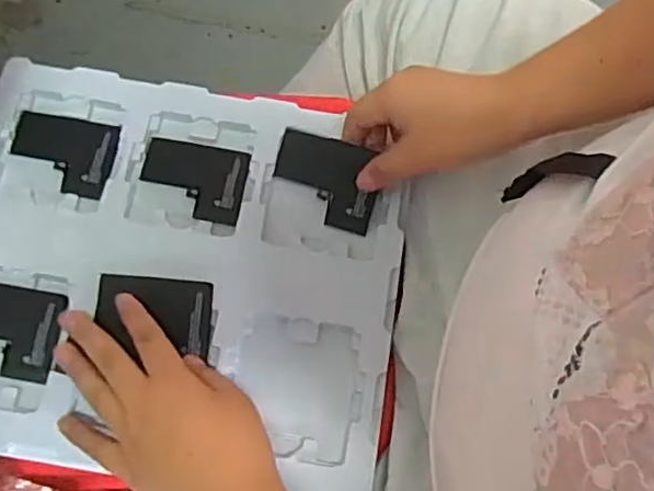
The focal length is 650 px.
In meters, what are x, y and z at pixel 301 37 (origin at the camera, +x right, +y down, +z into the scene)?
(-0.044, -0.359, 1.124)

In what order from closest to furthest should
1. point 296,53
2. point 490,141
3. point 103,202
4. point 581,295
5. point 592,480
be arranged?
point 592,480, point 581,295, point 490,141, point 103,202, point 296,53

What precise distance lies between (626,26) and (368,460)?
292 mm

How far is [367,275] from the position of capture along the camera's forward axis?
45.9cm

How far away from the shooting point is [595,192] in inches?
11.28

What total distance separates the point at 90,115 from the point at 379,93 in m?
0.223

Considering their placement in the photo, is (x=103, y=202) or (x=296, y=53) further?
(x=296, y=53)

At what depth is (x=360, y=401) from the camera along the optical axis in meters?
0.430

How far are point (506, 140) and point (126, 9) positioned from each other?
0.931 m

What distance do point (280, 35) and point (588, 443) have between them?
103.0 cm

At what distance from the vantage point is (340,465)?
41.5cm

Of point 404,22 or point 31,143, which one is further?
point 404,22

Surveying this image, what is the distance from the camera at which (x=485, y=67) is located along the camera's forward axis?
48.5 cm

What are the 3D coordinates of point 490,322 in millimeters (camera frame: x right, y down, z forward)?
(83, 39, 333)

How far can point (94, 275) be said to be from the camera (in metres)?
0.438

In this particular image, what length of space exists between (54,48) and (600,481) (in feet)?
3.620

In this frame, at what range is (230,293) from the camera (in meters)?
0.446

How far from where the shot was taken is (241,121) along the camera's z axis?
0.492 meters

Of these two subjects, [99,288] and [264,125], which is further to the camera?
[264,125]

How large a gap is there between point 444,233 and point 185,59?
75.4 cm

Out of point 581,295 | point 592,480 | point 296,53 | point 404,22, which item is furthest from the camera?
point 296,53

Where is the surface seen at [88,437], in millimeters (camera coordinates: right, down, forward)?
(-142, 114, 382)

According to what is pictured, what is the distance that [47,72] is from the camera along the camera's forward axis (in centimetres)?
49.3
